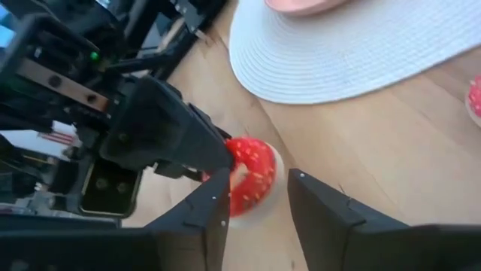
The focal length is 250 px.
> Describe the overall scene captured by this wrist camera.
A black robotic gripper reaches over a light wooden surface towards a small round object with a red top and a pale base. A white woven placemat lies nearby with part of a pinkish dish on it, and another red-and-white item is partly visible at the right edge. Dark mechanical parts and some blurry clutter fill the left side.
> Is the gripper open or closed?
Open
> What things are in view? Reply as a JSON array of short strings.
["black robotic gripper", "round red-and-white object", "partly visible red-and-white object", "white placemat", "pinkish dish", "wooden table"]
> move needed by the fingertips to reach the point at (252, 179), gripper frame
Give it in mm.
Left by 3mm / down by 10mm / forward by 16mm
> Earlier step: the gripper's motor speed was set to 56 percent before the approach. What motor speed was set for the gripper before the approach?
56 percent
